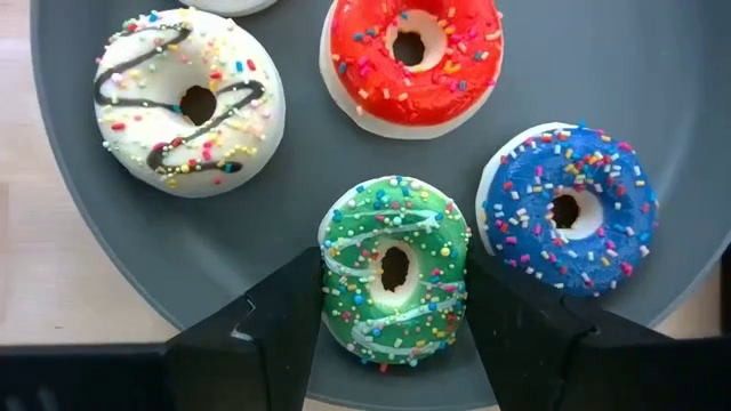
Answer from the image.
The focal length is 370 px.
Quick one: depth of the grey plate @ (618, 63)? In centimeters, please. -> about 11 cm
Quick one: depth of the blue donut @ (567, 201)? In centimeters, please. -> about 11 cm
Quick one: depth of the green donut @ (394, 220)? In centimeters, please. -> about 10 cm
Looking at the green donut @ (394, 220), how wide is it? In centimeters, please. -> about 4 cm
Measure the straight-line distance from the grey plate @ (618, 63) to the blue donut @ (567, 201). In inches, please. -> about 2 in
